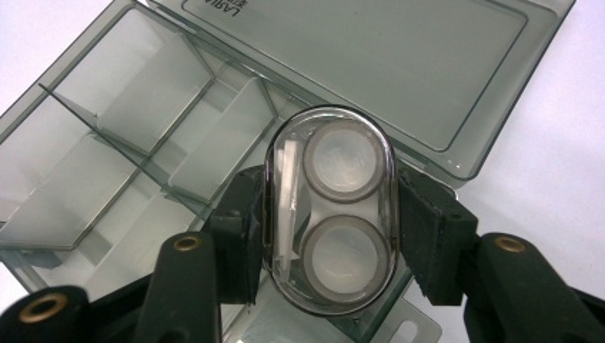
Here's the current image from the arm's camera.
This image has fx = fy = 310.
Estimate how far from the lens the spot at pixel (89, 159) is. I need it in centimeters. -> 14.7
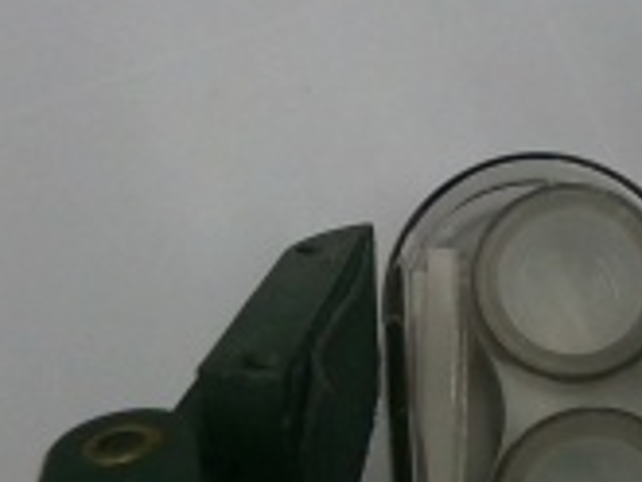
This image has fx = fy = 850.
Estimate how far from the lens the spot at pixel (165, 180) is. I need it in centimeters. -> 14.1
